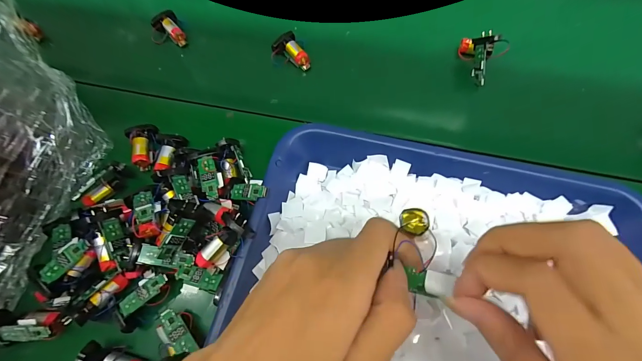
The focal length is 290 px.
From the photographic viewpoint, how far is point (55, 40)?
42.4 cm

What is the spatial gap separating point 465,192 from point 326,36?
1.081 ft

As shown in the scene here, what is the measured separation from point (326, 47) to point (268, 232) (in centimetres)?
33.8

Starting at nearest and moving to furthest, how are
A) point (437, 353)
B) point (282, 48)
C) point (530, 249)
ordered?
point (530, 249) < point (437, 353) < point (282, 48)

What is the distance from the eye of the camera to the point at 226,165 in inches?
11.63

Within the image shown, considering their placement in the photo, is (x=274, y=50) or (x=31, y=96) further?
(x=274, y=50)

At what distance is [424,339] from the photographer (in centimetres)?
22.5

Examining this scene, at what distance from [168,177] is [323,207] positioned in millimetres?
140

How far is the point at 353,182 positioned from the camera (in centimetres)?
28.8

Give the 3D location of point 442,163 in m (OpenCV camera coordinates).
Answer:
(0.113, -0.016, 0.271)

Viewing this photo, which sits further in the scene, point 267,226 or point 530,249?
point 267,226

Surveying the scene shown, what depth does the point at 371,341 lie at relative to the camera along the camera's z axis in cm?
13.3

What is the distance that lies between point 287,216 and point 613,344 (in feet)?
0.719

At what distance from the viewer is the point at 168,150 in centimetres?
30.9

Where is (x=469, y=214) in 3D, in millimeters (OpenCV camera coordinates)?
(138, 31, 270)

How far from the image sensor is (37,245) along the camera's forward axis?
0.289 m

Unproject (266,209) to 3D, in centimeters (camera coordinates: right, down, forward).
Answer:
(-5.0, 2.6, 26.4)

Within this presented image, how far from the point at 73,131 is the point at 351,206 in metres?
0.285

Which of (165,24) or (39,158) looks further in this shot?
(165,24)

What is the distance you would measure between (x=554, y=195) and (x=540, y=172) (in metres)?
0.027

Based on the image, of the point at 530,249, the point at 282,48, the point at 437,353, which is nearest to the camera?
the point at 530,249

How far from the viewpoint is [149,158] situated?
1.030ft

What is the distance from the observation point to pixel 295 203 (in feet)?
0.921
